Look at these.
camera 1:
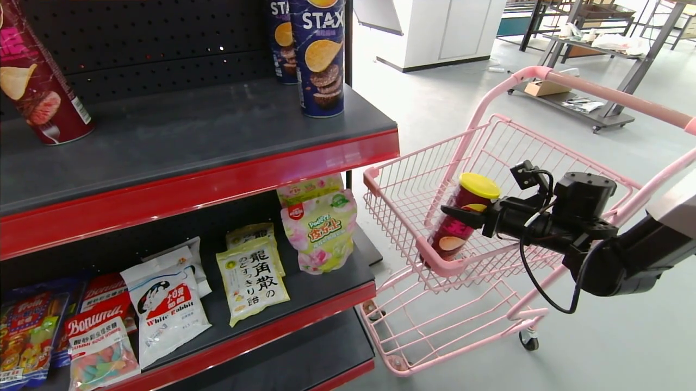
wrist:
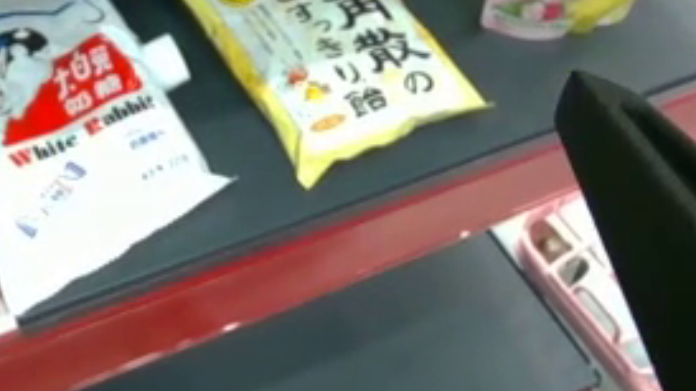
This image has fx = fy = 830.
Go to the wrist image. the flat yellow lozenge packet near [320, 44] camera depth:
506 mm
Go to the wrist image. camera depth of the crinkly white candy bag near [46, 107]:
430 mm
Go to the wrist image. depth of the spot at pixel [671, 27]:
608 mm
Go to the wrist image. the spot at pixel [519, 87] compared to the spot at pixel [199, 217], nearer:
the spot at pixel [199, 217]
